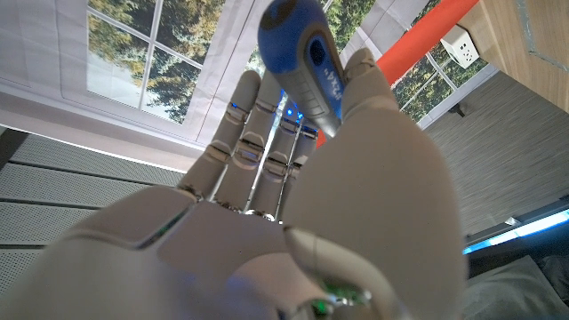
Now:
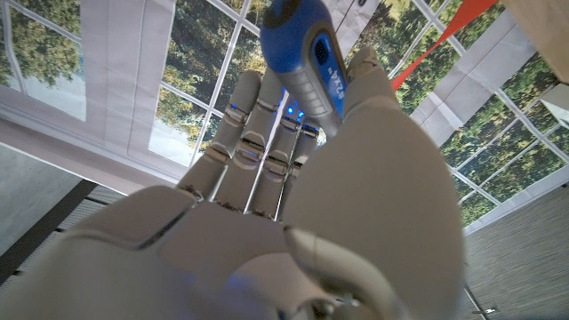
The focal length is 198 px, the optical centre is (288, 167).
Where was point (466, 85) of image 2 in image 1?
[385, 22]
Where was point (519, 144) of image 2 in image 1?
[424, 76]
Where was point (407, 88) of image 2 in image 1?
[339, 22]
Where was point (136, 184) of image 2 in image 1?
[80, 131]
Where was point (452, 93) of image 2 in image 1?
[374, 29]
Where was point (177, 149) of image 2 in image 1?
[122, 89]
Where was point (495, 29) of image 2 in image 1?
out of view
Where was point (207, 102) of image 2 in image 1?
[148, 34]
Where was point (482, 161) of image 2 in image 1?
[399, 91]
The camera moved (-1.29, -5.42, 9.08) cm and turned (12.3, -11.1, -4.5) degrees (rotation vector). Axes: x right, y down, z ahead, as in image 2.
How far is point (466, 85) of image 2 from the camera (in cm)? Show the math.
Same point in image 1: (385, 22)
Lens distortion: small, but non-square pixels can throw off triangulation
Depth by eye ~ 48.0 cm
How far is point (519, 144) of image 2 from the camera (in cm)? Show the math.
Same point in image 1: (424, 76)
Lens distortion: small, but non-square pixels can throw off triangulation
Depth by eye ~ 58.6 cm
